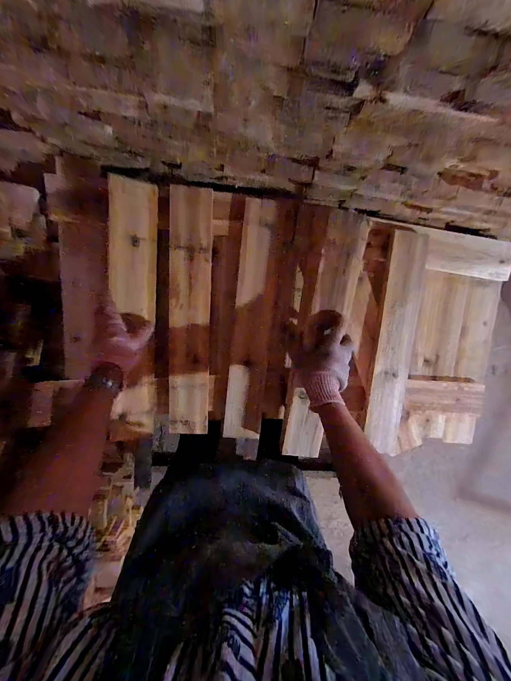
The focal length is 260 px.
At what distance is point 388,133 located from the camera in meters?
0.330

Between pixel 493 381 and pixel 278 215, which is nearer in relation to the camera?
pixel 278 215

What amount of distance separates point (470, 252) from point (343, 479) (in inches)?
23.63

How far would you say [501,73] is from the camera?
23.4cm

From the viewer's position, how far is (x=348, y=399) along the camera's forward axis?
24.12 inches

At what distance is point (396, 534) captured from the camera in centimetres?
29.1

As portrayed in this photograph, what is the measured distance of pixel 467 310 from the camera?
0.634 meters

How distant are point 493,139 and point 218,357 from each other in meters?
0.537

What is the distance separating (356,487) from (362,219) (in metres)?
0.460

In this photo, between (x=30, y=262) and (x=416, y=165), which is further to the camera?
(x=30, y=262)

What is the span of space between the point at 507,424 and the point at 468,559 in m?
0.986

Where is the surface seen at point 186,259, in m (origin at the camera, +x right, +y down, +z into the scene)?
(-0.144, -0.167, 0.531)

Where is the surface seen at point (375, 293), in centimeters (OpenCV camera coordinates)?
(26.2, -10.4, 55.9)

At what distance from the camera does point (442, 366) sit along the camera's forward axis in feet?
2.121

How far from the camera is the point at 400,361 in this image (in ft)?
1.900

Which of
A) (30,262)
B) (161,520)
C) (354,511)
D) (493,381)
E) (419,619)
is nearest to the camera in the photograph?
(419,619)

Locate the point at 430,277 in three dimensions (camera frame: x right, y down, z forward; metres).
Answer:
(0.422, -0.151, 0.617)

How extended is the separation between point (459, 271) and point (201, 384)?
2.193 feet

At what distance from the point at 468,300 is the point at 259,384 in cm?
55.5

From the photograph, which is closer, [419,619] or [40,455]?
[419,619]

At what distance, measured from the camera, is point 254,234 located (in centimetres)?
53.8

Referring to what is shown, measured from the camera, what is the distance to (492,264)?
0.600m

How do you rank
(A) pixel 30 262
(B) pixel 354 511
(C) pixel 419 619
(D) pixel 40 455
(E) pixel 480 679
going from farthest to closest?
(A) pixel 30 262 > (B) pixel 354 511 > (D) pixel 40 455 > (C) pixel 419 619 > (E) pixel 480 679
